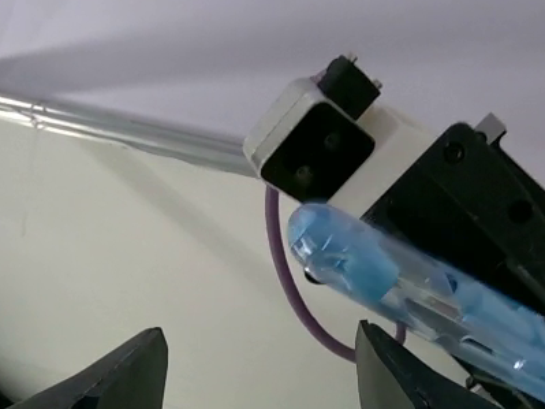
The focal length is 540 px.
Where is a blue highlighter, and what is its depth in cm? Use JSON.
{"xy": [454, 320], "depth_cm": 12.8}
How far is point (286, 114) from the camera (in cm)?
22.1
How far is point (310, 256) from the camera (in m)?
0.14
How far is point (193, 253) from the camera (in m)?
1.17
